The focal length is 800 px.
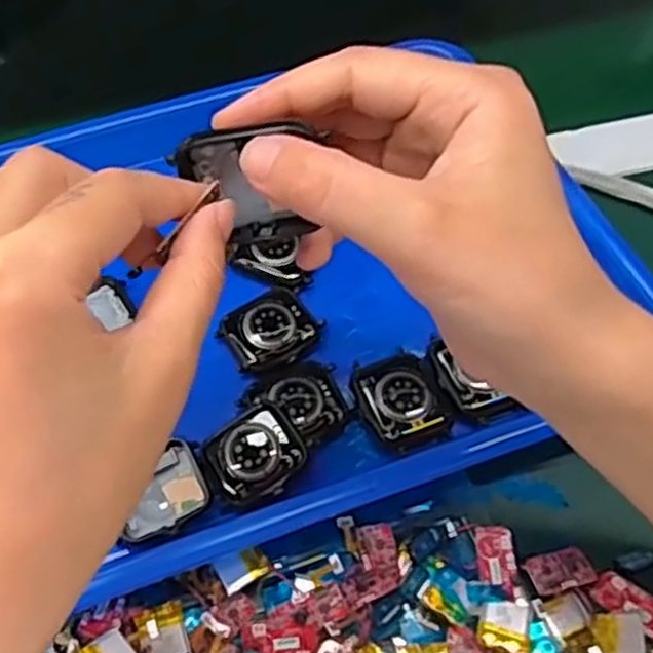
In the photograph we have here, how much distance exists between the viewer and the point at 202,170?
235mm

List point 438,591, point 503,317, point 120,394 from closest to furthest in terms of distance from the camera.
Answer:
point 120,394 → point 503,317 → point 438,591

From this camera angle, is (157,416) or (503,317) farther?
(503,317)

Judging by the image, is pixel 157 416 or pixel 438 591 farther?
pixel 438 591

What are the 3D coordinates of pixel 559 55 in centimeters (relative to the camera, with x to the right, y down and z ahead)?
(22.7, -27.2, 83.4)

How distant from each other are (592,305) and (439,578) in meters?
0.159

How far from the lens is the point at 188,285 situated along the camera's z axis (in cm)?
20.1

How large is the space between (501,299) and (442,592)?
0.165 meters

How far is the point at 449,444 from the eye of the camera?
1.204 feet

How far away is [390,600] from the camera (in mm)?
332

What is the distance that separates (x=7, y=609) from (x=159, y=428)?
0.052 metres

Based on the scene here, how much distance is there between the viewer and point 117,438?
174 millimetres

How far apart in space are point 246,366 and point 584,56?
0.603 meters

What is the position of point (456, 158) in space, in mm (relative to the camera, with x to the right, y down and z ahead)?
(34, -46, 224)

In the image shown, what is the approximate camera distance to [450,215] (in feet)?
0.694

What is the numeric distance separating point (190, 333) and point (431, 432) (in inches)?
7.51

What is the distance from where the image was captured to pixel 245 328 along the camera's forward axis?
0.374 m

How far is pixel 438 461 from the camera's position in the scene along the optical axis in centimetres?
36.5

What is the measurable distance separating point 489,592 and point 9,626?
0.219 m

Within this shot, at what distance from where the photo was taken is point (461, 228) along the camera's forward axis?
21.2cm

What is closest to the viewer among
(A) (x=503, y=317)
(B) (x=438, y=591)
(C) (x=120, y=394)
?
(C) (x=120, y=394)

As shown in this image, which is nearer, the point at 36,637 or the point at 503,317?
the point at 36,637

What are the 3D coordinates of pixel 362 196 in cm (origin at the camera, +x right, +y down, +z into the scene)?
(0.8, -3.3, 20.6)
